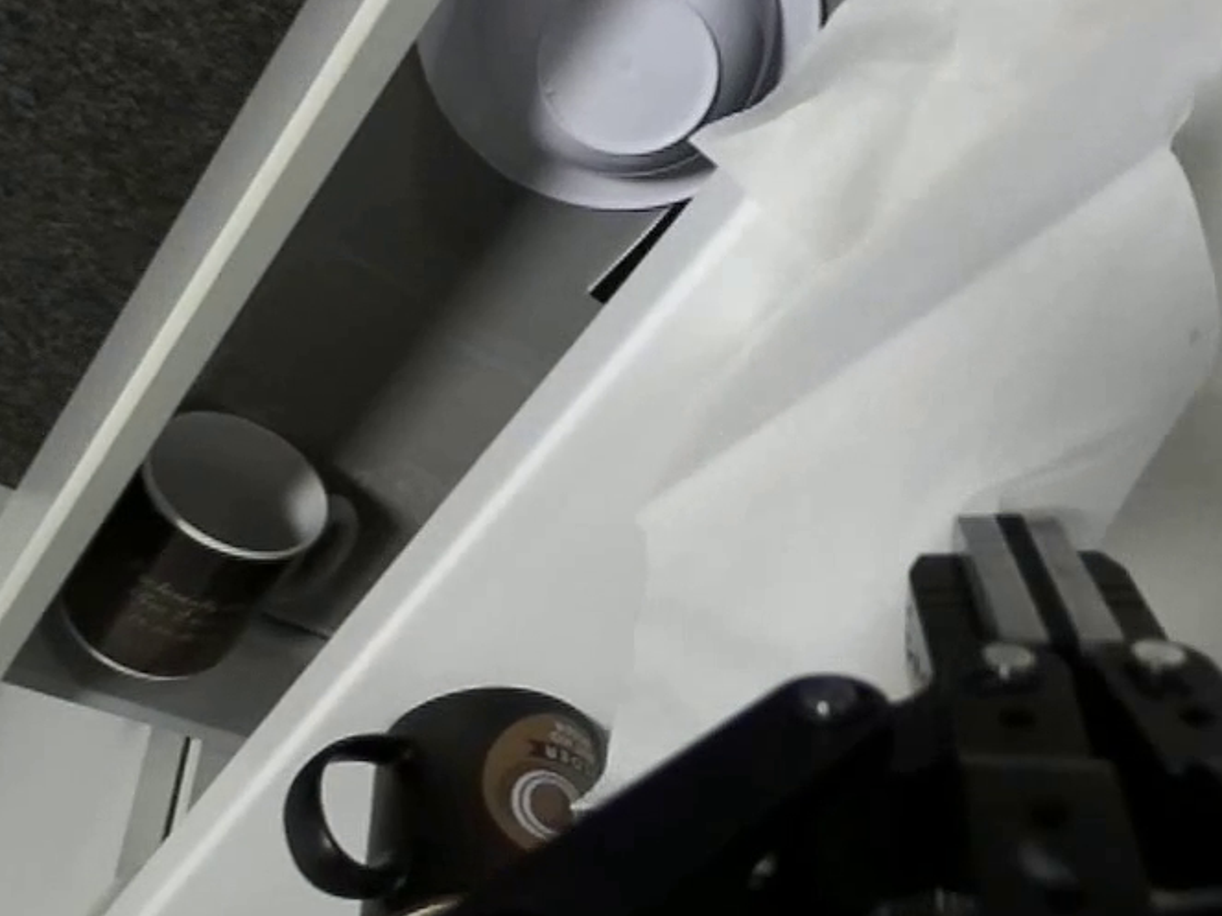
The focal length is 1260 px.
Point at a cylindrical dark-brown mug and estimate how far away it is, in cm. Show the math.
Location: (192, 559)
Edges: (118, 671), (275, 435)
Size in the image = √((275 − 118)² + (671 − 435)²) = 283 px
True size ≈ 13.1 cm
Distance = focal length × true size / size in the image = 1260 × 13.1 / 283 = 58.3 cm
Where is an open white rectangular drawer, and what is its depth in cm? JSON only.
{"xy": [284, 155], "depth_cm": 39.6}
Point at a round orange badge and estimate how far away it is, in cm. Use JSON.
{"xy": [542, 775], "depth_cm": 45.2}
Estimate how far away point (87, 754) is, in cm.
131.2
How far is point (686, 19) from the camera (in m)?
0.474
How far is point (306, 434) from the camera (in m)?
0.625
